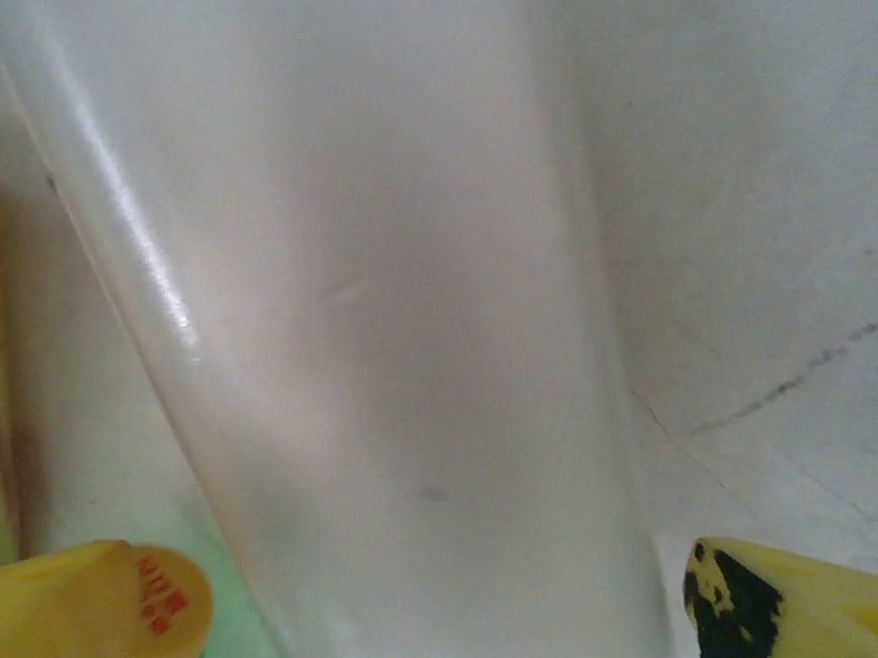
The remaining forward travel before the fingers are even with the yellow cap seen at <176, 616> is 13 mm.
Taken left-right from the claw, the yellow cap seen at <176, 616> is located 48 mm left.
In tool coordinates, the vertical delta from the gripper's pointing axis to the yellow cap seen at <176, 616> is 28 mm down.
